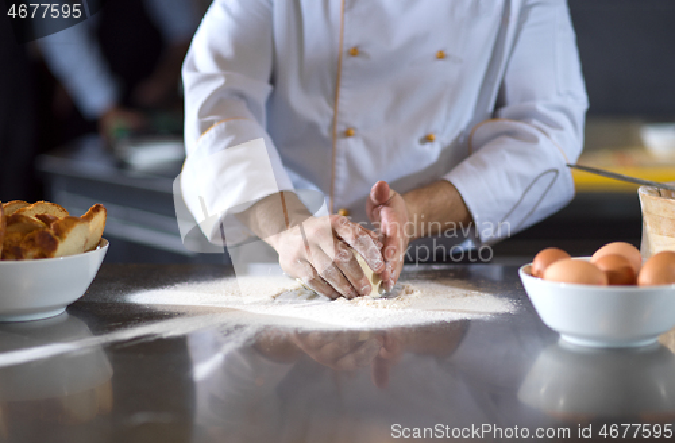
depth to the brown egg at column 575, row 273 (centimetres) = 79.8
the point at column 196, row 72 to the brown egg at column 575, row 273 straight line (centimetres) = 67.9
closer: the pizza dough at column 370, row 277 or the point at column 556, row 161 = pizza dough at column 370, row 277
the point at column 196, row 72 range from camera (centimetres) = 128.4
